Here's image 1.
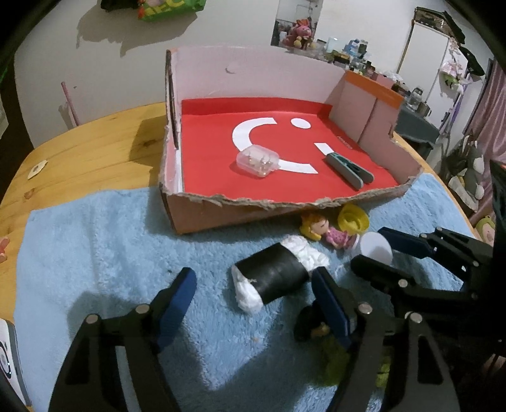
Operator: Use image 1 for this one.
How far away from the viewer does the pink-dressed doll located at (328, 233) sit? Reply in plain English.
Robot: It's about 144 mm away.
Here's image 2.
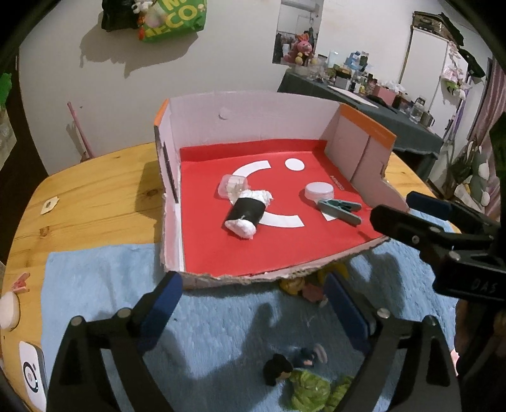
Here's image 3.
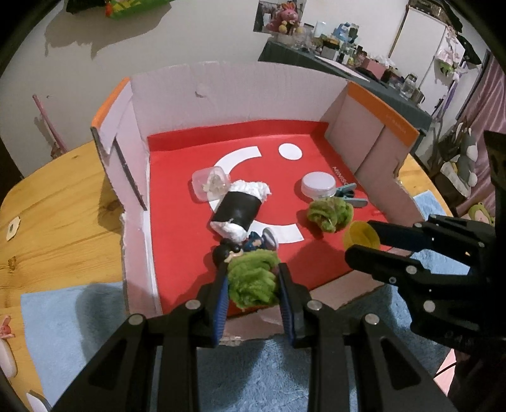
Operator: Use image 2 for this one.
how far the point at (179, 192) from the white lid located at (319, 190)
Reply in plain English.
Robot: I'd say 185 mm.
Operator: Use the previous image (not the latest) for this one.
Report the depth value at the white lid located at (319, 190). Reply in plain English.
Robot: Somewhere near 234 mm.
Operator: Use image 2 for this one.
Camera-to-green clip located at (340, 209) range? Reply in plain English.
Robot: 223 mm from the camera.
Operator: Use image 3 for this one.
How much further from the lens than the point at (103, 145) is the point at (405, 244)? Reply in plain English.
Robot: 37 mm farther.
